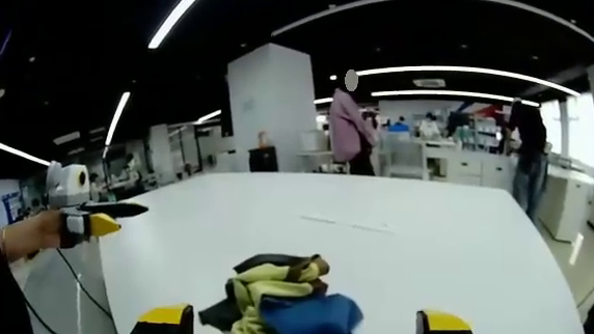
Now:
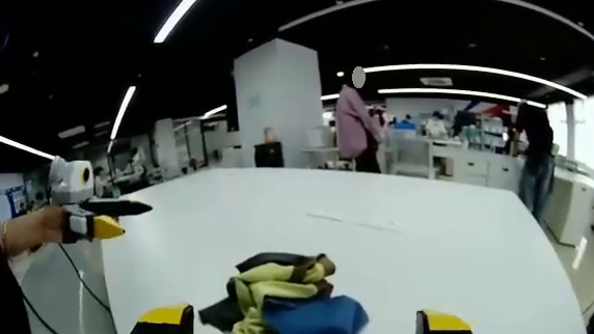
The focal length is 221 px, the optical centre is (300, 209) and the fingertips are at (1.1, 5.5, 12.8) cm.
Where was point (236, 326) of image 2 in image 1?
[235, 325]
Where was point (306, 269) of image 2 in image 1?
[301, 268]
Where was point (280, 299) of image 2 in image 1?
[277, 298]
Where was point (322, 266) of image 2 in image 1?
[316, 265]
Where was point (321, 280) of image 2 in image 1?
[316, 279]
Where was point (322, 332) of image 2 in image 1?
[317, 329]
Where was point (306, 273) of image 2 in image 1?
[301, 272]
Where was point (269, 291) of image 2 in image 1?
[266, 291]
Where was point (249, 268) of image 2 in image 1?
[246, 269]
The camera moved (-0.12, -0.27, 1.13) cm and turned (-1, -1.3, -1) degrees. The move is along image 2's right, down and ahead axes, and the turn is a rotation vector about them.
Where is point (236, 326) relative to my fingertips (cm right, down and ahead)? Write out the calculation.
Match in image 1: (235, 325)
Lens distortion: too large to triangulate
Estimated depth ≈ 25.0 cm
Right of the camera ≈ -8.3 cm
Down from the camera ≈ 15.2 cm
From the fingertips = (right, down, depth) − fingertips = (-8.3, 15.2, 25.0) − (1.1, 5.5, 12.8) = (-9.4, 9.7, 12.2) cm
Would closing now pinch that exact spot? no
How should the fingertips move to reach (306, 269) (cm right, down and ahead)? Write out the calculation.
Match in image 1: (301, 268)
Lens distortion: small
Without the rotation = (301, 268) rotated by (1, 1.3, 1) degrees = (305, 264)
Disparity in y = 264 − 269 = -5 px, too small to triangulate
Estimated depth ≈ 27.0 cm
Right of the camera ≈ 0.8 cm
Down from the camera ≈ 7.5 cm
From the fingertips = (right, down, depth) − fingertips = (0.8, 7.5, 27.0) − (1.1, 5.5, 12.8) = (-0.3, 2.0, 14.2) cm
Would closing now pinch that exact spot? no
